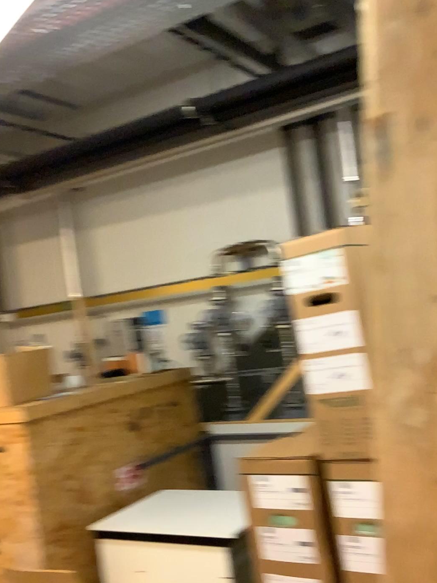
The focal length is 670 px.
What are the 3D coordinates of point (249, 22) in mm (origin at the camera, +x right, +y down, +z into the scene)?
(145, -1240, 3145)

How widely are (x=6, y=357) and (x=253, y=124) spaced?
1929 millimetres

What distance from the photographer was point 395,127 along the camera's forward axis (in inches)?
44.0

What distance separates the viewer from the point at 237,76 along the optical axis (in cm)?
368

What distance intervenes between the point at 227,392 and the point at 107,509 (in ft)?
3.37

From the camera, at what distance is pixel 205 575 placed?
2.77 m

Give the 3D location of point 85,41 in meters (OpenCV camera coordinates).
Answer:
(-0.56, -1.05, 2.86)

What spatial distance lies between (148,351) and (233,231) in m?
1.06

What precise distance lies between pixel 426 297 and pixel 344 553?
1037 millimetres

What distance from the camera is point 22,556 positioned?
321 cm

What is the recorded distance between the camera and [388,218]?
3.69ft

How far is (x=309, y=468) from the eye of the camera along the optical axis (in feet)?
6.22

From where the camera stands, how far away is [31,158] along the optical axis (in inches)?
173

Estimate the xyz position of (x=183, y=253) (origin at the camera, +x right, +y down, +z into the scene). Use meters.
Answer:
(-0.26, -0.28, 4.93)

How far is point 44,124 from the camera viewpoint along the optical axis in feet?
14.9

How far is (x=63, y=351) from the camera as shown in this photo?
3.40m

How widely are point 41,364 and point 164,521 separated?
1020mm

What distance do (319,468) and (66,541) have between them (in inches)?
72.2
